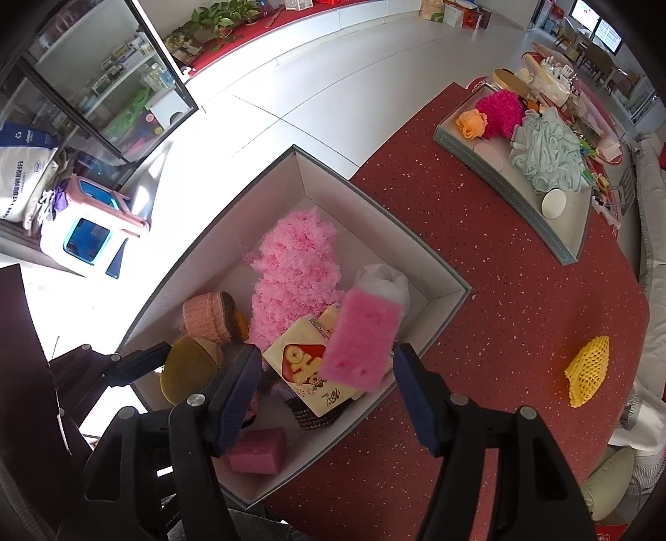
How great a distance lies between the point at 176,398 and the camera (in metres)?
0.144

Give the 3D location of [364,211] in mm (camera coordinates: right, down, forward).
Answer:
(34, -66, 224)

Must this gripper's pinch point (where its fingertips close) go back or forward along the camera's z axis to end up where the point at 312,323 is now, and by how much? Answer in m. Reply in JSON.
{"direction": "forward", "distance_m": 0.068}

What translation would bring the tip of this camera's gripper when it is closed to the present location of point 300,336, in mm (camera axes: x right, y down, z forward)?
(-21, 4, 64)

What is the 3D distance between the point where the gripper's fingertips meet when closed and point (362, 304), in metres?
0.066

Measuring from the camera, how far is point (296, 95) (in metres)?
1.031

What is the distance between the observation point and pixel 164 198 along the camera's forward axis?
3.189ft

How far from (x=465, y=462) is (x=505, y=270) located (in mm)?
312

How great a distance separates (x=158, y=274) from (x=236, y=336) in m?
0.918

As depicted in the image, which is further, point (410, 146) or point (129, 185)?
point (129, 185)

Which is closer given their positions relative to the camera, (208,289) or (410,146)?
(208,289)

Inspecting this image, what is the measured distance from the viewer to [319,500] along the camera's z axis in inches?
9.48

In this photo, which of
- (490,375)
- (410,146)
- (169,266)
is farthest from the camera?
(169,266)

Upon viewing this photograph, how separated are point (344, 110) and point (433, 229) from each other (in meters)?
1.017

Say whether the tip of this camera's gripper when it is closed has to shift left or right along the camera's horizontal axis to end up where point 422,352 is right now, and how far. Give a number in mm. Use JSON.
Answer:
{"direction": "right", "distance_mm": 71}

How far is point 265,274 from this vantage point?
0.236 m

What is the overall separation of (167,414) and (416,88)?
5.027 feet

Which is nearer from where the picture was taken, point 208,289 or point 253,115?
point 208,289

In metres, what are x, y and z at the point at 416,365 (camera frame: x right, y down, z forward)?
(0.037, 0.033, 0.097)

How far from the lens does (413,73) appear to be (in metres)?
1.030

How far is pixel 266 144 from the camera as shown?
0.982 metres

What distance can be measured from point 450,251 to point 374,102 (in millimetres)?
1094

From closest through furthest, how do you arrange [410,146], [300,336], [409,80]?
1. [300,336]
2. [410,146]
3. [409,80]

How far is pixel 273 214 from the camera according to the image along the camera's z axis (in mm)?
284

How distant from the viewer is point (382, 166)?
1.032 feet

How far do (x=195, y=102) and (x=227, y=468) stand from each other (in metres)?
1.479

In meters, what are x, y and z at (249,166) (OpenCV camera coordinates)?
(-0.327, -0.497, 0.967)
